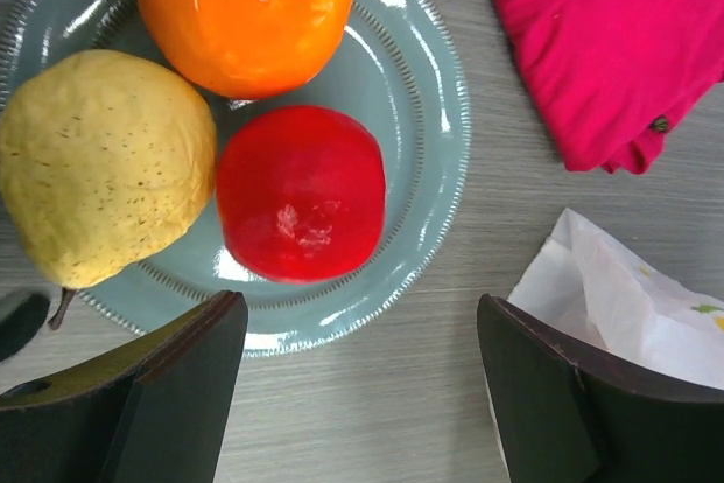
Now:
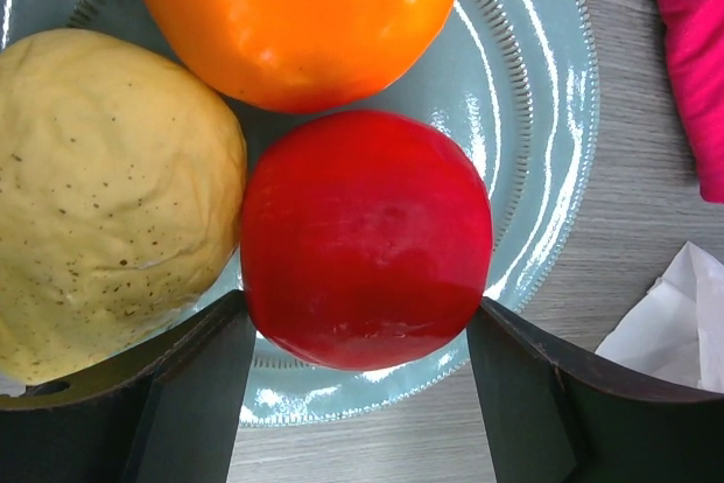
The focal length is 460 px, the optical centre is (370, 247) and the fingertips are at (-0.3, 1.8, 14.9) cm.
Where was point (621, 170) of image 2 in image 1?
[502, 151]
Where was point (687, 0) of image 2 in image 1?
[521, 25]
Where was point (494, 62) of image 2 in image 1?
[389, 71]
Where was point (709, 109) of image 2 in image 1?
[554, 100]
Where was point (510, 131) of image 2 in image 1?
[407, 119]
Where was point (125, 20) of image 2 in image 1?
[130, 47]
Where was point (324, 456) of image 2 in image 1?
[290, 399]
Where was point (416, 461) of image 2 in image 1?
[368, 404]
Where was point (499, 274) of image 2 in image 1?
[414, 231]
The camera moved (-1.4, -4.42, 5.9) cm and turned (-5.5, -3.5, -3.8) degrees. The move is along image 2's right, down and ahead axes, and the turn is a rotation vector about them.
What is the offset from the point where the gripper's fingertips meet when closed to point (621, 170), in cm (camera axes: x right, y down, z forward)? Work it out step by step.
In image 1: (502, 151)
Lens distortion: small
Corrected for the turn = (502, 151) rotated by (5.5, 3.5, 3.8) degrees = (545, 112)
Shift in x = 545 - 621 = -76 px
Pixels from centre = 545 - 370 = 175 px
Depth = (focal length * move right - pixels from centre * move ahead) / shift = (460 * (-1.4) - 175 * 5.9) / (-76) = (-644 - 1032.5) / (-76) = -1676.5 / (-76) = 22.1 cm
Right of the camera ≈ 12.3 cm
Down from the camera ≈ -3.7 cm
Offset = (right, down, depth) - fingertips = (12.3, -3.7, 22.1) - (-0.3, 1.8, 14.9) = (12.6, -5.5, 7.2) cm
Between the fingers? no
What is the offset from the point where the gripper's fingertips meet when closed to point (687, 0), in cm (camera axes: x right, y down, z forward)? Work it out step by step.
In image 1: (521, 25)
Lens distortion: small
Corrected for the turn = (521, 25) rotated by (5.5, 3.5, 3.8) degrees = (579, -26)
Shift in x = 579 - 687 = -108 px
Pixels from centre = 579 - 370 = 209 px
Depth = (focal length * move right - pixels from centre * move ahead) / shift = (460 * (-1.4) - 209 * 5.9) / (-108) = (-644 - 1233.1) / (-108) = -1877.1 / (-108) = 17.4 cm
Right of the camera ≈ 12.2 cm
Down from the camera ≈ -9.5 cm
Offset = (right, down, depth) - fingertips = (12.2, -9.5, 17.4) - (-0.3, 1.8, 14.9) = (12.5, -11.3, 2.5) cm
Between the fingers? no
